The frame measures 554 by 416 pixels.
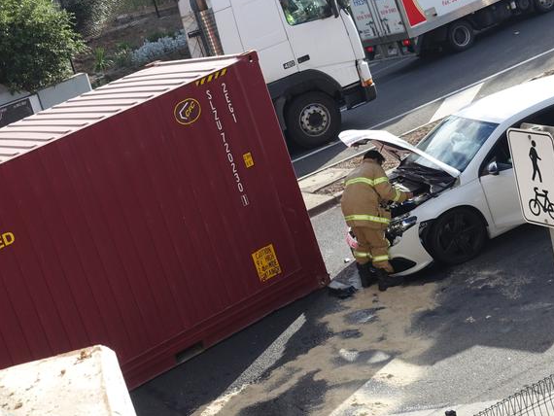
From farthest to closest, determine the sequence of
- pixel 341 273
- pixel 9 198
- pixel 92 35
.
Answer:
pixel 92 35, pixel 341 273, pixel 9 198

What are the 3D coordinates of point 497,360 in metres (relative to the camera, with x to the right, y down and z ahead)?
(1.83, 1.26, 7.69)

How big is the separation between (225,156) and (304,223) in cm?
124

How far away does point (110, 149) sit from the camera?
906 centimetres

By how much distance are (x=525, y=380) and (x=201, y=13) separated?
38.0ft

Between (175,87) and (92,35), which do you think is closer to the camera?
(175,87)

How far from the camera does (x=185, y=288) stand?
9510 millimetres

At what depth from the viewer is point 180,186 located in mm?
9412

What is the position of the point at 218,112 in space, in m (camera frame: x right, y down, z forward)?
(-0.61, -0.99, 9.56)

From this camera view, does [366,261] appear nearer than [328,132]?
Yes

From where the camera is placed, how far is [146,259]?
9.30 meters

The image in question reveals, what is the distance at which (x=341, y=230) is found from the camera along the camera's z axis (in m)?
12.4

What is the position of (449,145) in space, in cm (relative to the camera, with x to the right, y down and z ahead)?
(195, -71, 1042)

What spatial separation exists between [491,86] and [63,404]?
14904mm

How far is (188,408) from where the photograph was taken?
8.66 meters

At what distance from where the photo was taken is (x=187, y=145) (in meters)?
9.41

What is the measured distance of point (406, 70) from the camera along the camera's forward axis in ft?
75.1

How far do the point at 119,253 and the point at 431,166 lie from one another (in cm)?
355

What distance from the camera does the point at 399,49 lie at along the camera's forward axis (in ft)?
72.0

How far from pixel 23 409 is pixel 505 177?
682 centimetres

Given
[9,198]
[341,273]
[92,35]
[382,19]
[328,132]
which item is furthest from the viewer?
[92,35]

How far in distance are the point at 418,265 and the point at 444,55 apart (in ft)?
45.6

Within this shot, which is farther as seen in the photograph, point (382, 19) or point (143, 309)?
point (382, 19)
